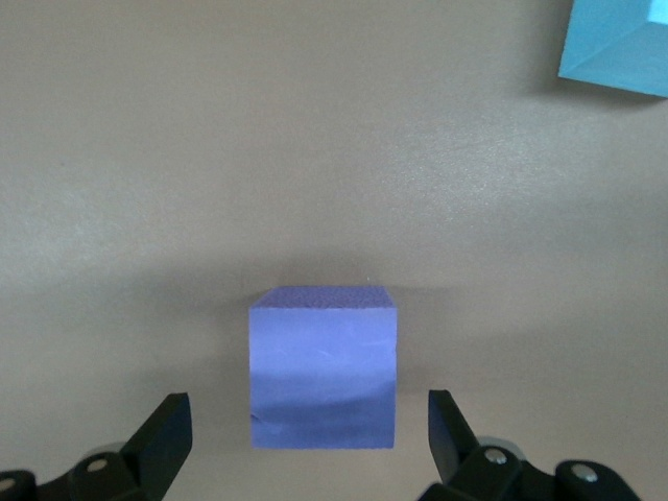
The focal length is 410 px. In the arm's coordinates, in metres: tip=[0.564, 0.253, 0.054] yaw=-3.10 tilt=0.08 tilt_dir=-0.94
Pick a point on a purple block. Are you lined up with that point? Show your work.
Purple block: pixel (324, 365)
Where the gripper would land: (310, 399)
Offset right in the image ≈ 0.007 m
Offset up in the image ≈ 0.015 m
Image right, in the arm's axes = (cos(yaw), sin(yaw)) = (cos(-3.10), sin(-3.10)) = (-0.999, -0.042)
Image up, in the arm's axes = (-sin(yaw), cos(yaw)) = (0.042, -0.999)
Move = offset right × image right + offset up × image up = 0.007 × (-0.999, -0.042) + 0.015 × (0.042, -0.999) = (-0.006, -0.015) m
Target = tip + move = (0.564, 0.253) + (-0.006, -0.015) = (0.558, 0.238) m
Distance to move = √((-0.006)² + (-0.015)²) = 0.016 m
Lined up (within 0.02 m)? 0.016 < 0.02, so yes
